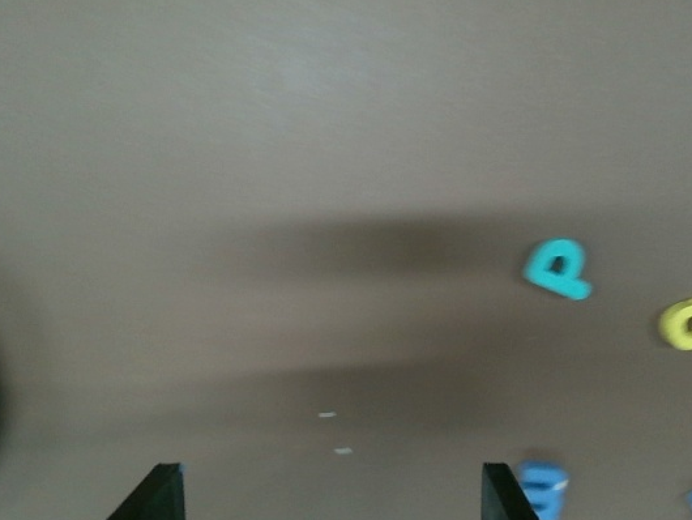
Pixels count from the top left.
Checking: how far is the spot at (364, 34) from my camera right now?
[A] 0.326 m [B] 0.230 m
[B]
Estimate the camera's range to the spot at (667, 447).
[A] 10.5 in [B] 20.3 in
[A]
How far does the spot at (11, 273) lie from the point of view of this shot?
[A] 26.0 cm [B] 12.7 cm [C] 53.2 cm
[A]
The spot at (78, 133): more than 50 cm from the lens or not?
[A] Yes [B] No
[B]
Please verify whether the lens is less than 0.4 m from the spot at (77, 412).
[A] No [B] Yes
[B]
